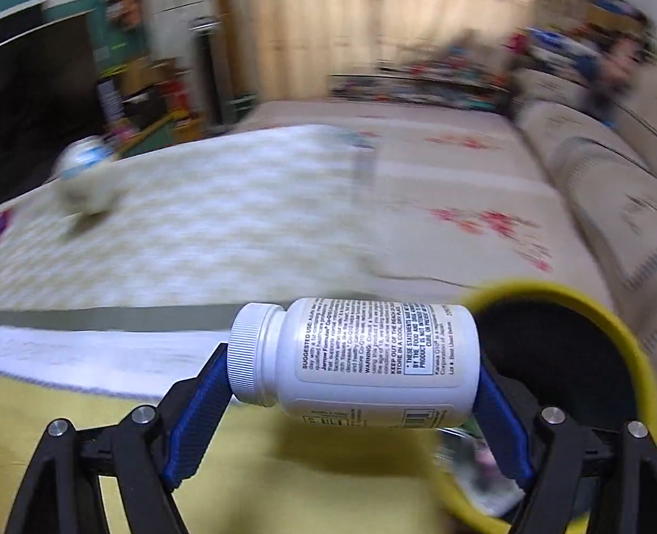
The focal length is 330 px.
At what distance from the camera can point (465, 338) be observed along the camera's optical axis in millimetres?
97

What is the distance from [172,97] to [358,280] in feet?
7.338

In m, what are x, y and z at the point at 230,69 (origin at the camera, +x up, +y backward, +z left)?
(1.530, -2.159, 0.786)

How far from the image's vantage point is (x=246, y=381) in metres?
0.100

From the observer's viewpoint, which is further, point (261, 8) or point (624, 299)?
point (261, 8)

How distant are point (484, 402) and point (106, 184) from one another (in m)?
0.375

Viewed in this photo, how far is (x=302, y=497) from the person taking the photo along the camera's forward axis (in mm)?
129

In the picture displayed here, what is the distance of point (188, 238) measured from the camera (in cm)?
26.9

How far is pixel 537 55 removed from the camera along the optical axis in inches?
55.87

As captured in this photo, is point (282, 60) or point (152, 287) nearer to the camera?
point (152, 287)

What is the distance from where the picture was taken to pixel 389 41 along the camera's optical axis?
2105 millimetres

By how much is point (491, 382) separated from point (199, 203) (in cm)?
29.8

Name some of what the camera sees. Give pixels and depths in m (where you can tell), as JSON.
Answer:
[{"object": "bin", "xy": [639, 357]}, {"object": "sofa", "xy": [634, 191]}, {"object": "white pill bottle", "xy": [366, 360], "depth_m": 0.097}, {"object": "bench", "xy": [179, 229], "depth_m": 0.279}]

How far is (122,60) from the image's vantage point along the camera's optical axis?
5.337 ft

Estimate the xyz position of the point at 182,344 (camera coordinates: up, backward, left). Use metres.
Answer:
(-0.050, -0.195, 0.096)

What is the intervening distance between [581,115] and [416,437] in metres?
1.853

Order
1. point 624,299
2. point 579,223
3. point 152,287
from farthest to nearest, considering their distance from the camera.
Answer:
point 579,223 > point 624,299 > point 152,287

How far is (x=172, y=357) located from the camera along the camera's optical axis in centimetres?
18.8
